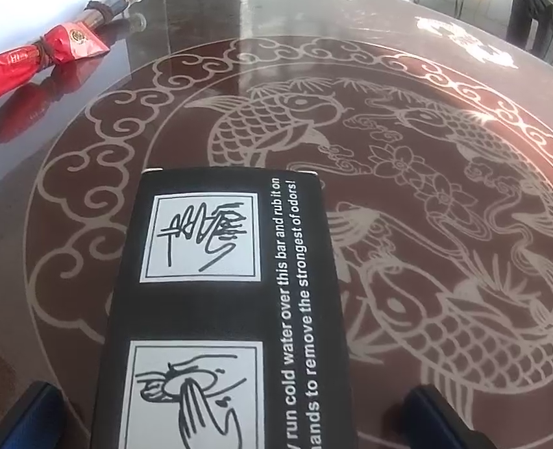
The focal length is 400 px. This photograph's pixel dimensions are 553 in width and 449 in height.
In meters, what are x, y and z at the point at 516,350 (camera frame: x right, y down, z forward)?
(0.093, 0.044, 0.127)

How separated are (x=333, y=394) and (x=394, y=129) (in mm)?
166

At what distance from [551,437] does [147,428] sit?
136 mm

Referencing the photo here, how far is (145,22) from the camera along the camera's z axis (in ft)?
0.988

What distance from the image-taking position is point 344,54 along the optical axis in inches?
10.70

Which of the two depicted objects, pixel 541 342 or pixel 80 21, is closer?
pixel 541 342

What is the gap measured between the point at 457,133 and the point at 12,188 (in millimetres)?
241

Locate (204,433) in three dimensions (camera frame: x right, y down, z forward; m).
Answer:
(-0.014, 0.041, 0.071)

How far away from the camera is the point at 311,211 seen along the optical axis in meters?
0.114

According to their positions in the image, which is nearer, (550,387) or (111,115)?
(550,387)

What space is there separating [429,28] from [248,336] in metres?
0.390

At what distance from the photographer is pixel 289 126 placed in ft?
0.657

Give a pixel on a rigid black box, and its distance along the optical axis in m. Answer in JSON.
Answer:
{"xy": [224, 352], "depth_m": 0.083}

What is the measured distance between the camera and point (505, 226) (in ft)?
0.557

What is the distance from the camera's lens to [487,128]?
9.04 inches

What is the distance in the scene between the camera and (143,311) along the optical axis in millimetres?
88

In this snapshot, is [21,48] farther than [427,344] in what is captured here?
Yes

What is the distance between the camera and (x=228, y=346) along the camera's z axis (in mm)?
84
